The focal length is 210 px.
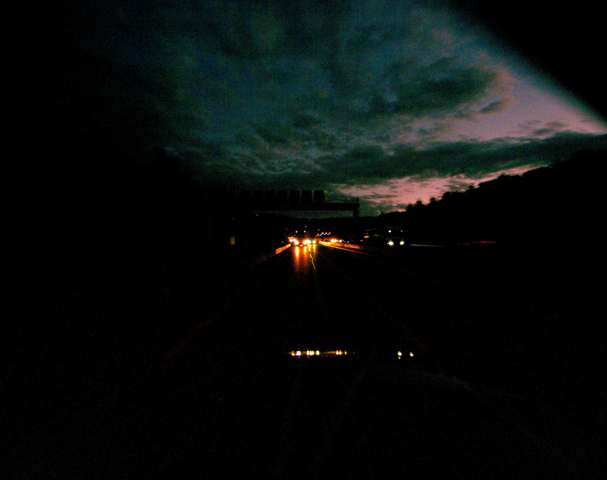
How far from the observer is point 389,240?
39.2 meters

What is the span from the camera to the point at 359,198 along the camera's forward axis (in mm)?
30805

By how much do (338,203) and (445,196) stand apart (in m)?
47.1

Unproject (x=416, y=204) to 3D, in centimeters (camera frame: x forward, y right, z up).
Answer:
(6957, 3664, 1217)

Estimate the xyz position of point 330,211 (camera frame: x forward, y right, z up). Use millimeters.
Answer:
(30960, 3803, 4470)

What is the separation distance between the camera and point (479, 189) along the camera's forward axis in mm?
49119

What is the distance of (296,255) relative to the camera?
21195 mm

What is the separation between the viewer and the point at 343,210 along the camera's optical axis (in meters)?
31.2

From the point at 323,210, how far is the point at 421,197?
52.4 meters

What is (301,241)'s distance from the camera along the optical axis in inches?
1901

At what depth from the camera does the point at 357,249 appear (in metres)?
21.9

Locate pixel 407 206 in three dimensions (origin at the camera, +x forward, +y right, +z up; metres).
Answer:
(76.34, 36.76, 12.82)

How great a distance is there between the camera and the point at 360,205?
101 ft

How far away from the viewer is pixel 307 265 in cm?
1308
